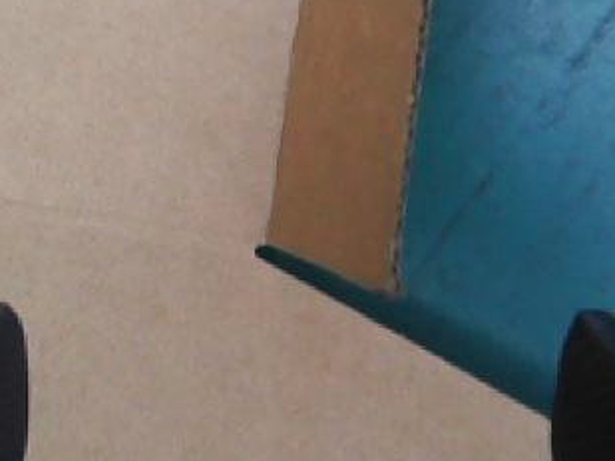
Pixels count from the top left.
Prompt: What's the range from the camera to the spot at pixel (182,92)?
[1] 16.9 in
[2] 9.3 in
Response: 2

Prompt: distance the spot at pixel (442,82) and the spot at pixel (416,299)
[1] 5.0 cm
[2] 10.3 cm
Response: 1

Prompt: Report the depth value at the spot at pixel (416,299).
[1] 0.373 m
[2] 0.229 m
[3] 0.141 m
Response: 2

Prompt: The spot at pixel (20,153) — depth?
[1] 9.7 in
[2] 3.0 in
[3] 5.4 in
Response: 1

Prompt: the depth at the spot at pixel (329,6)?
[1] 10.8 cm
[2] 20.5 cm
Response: 2

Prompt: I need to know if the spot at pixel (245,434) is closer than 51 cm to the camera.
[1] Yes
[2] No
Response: 1

